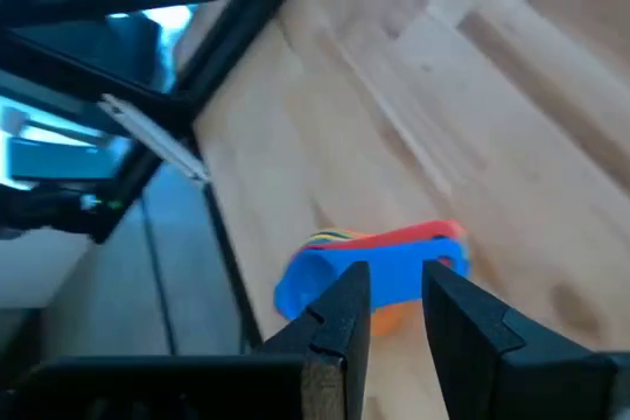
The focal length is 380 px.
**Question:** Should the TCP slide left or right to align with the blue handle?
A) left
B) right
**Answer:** A

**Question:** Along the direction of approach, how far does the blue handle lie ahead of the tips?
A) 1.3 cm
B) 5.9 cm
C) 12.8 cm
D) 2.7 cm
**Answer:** C

